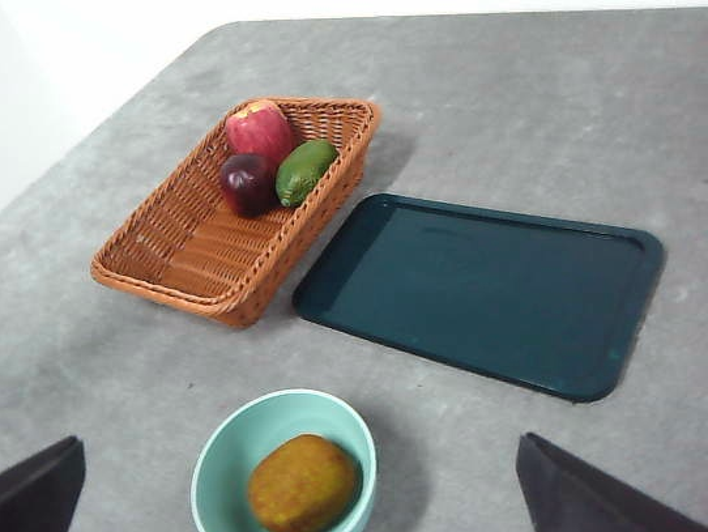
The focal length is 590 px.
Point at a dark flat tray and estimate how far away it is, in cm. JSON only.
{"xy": [485, 289], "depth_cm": 47.5}
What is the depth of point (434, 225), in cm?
54.1
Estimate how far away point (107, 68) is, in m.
1.330
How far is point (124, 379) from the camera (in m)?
0.539
